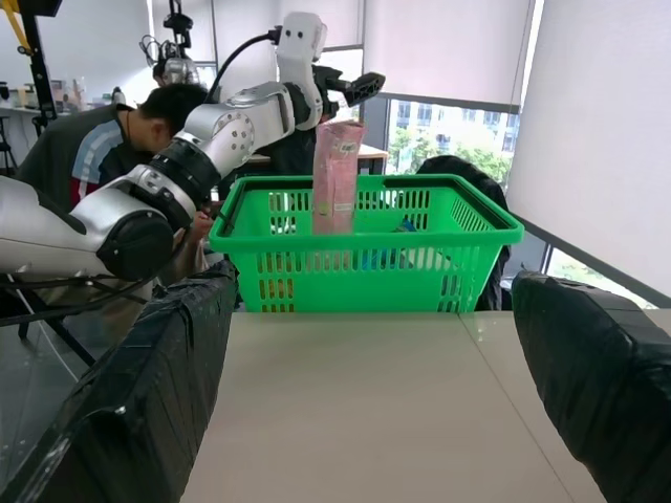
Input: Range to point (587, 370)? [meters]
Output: 0.070 m
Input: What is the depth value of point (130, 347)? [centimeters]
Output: 6.2 cm
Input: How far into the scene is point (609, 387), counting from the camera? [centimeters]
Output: 6.5 cm
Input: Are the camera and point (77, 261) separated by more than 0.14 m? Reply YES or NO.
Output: YES
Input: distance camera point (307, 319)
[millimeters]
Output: 549 mm
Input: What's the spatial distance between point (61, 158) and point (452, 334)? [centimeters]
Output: 105.8 cm
